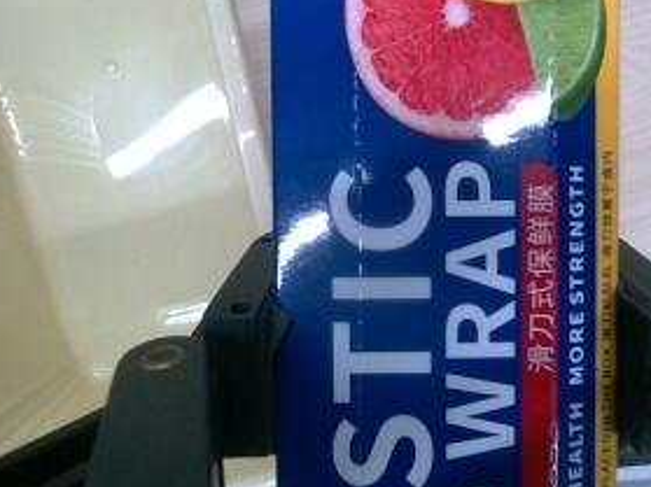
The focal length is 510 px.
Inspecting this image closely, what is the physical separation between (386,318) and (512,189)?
0.028m

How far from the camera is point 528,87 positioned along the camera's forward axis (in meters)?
0.074

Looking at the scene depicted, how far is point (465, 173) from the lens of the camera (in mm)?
76

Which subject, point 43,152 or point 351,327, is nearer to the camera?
point 351,327

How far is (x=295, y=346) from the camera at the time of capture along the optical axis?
8.0 cm

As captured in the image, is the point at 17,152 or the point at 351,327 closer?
the point at 351,327

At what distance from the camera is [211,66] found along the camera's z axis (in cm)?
31.9

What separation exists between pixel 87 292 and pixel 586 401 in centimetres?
31.6

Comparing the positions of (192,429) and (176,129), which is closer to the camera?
(192,429)

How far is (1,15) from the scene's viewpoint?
30.9 centimetres

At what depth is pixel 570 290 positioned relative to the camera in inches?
2.97

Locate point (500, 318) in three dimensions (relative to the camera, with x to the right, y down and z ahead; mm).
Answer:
(27, 12, 76)

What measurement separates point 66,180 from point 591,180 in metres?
0.318

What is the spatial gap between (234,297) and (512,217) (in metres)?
0.044

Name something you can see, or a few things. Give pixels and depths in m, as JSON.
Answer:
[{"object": "cream plastic bin", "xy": [64, 185], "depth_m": 0.323}]

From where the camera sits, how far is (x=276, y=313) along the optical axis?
0.080 metres

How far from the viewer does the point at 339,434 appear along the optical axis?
0.079 meters

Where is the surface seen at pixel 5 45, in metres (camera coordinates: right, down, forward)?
(-0.184, -0.115, 0.311)
